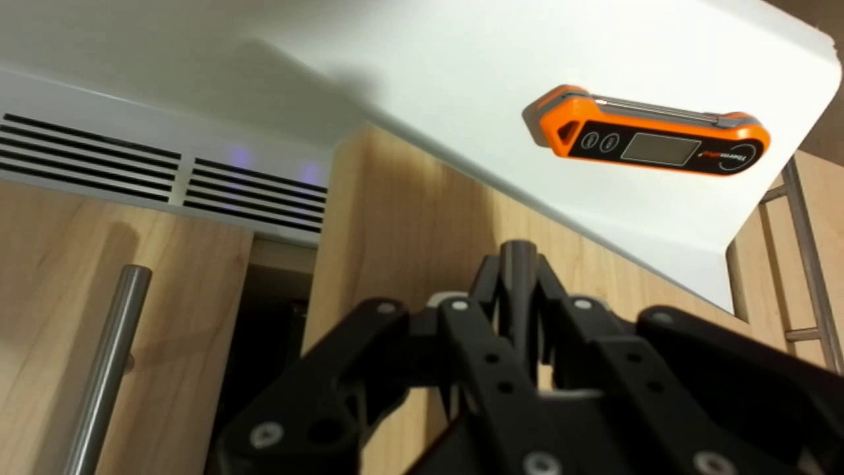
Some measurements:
Prompt: Can you estimate how wide the folding orange thermometer at x=616, y=130 actually is? A rough figure will do. Spell it out.
Response: Four centimetres

Prompt: Need to know the nearer one: the folding orange thermometer at x=616, y=130 or the handle at x=133, y=282.
Response: The handle

